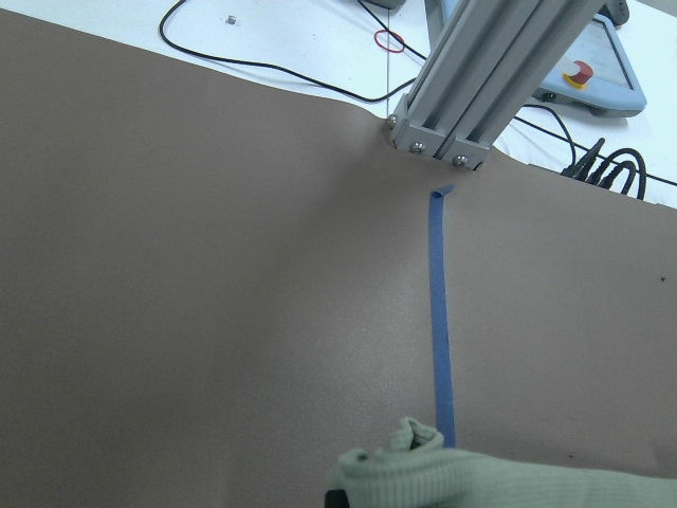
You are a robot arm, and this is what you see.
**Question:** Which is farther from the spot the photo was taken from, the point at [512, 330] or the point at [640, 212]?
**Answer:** the point at [640, 212]

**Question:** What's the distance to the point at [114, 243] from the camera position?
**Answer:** 243 mm

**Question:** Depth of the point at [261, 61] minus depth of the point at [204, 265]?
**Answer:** 265 mm

